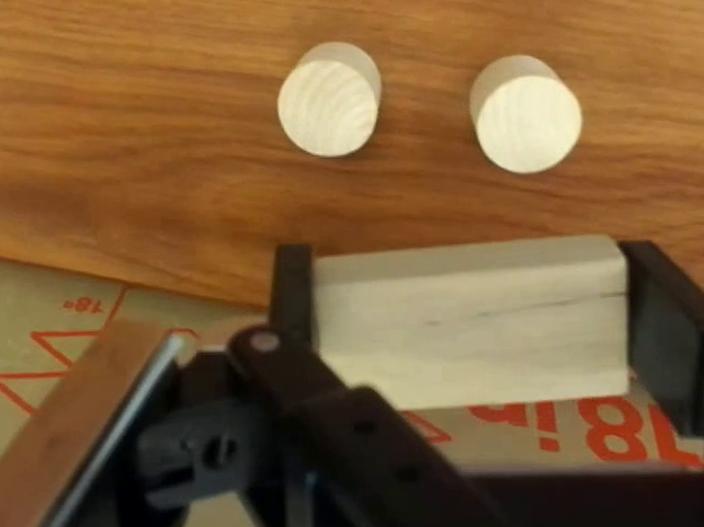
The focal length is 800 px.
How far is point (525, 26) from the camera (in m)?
0.25
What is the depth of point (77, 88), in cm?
27.4
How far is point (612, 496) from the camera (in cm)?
9.0
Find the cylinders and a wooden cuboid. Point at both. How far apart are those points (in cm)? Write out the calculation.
Cylinders: pixel (329, 105), depth ≈ 23.5 cm
Wooden cuboid: pixel (475, 330), depth ≈ 15.6 cm
Gap in the image plane ≈ 6.1 cm
Depth gap = 23.5 − 15.6 = 7.9 cm
Total distance = √(gap in the image plane² + depth gap²) = √(6.1² + 7.9²) = 10.0 cm
